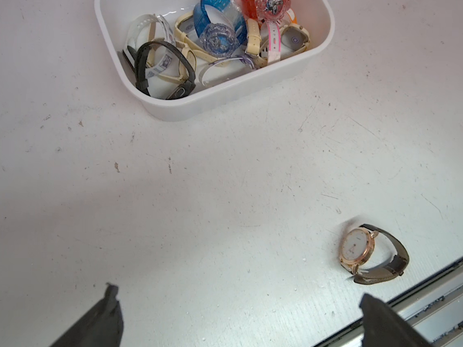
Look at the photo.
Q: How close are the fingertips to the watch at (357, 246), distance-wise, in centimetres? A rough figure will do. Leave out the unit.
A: 23
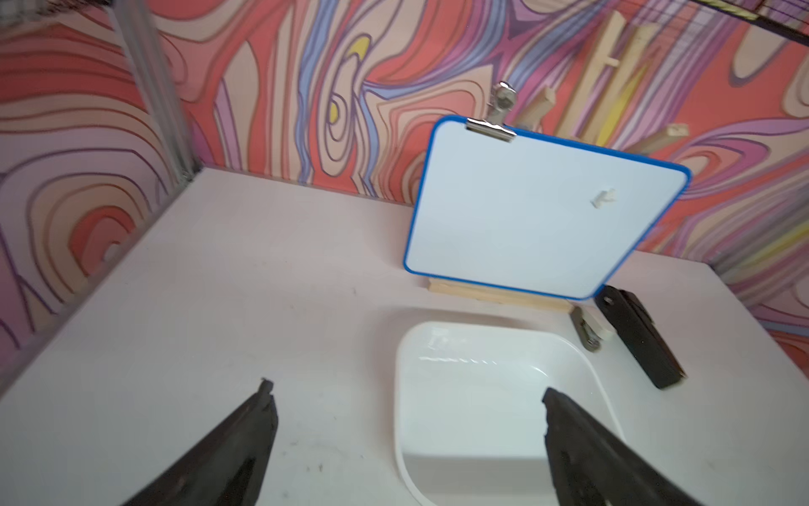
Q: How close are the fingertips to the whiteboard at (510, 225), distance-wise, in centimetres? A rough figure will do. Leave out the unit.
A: 31
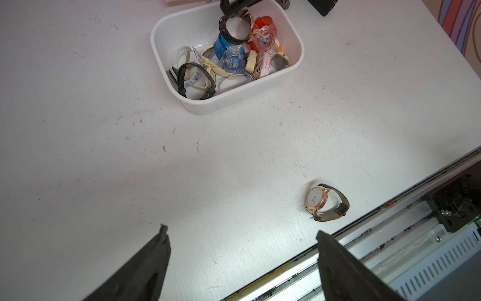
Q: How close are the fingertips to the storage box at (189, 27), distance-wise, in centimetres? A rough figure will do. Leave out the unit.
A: 35
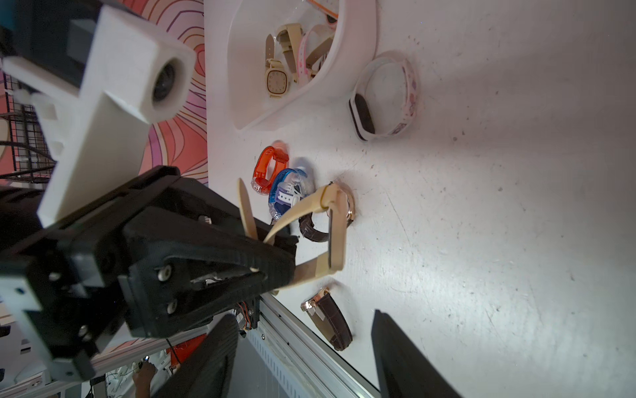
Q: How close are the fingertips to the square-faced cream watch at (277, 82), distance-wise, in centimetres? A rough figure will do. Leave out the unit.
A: 32
